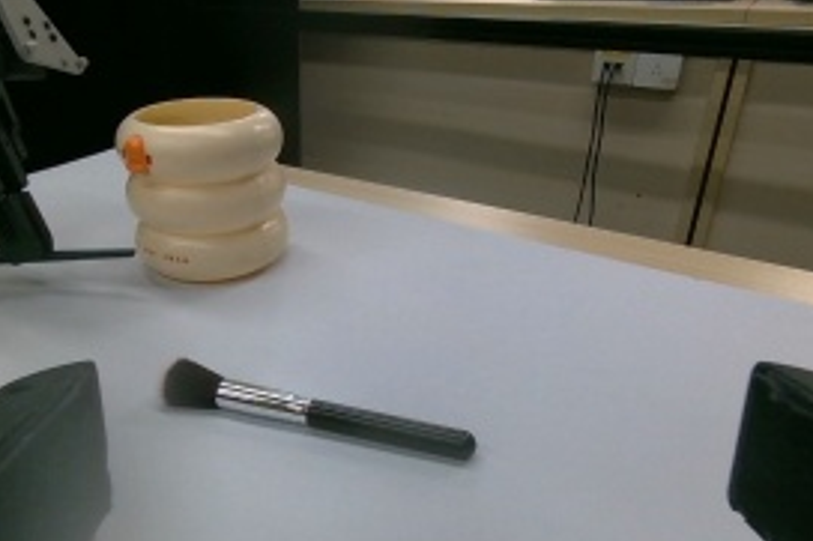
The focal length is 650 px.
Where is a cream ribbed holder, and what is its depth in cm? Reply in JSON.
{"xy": [195, 144], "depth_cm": 36.8}
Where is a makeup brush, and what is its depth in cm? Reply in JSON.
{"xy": [195, 390], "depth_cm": 30.1}
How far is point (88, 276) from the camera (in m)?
0.431
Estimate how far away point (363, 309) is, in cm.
38.6
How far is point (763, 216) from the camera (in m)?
1.353
